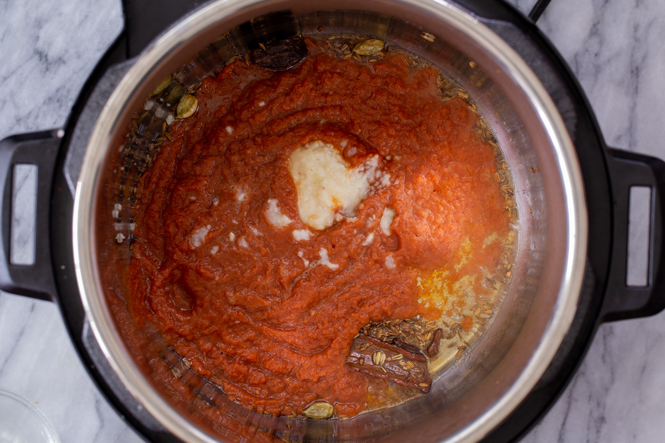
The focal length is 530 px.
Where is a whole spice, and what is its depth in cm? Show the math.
Location: (389, 362)
Edges: (351, 347), (431, 379)
Size in the image = √((431 − 351)² + (379 − 347)²) = 86 px
Physical size ≈ 4.5 cm
Depth = focal length × physical size ÷ size in the image = 530 × 4.5 ÷ 86 = 27.7 cm
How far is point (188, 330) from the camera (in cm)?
27.0
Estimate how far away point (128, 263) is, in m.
0.263
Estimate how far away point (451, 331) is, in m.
0.284
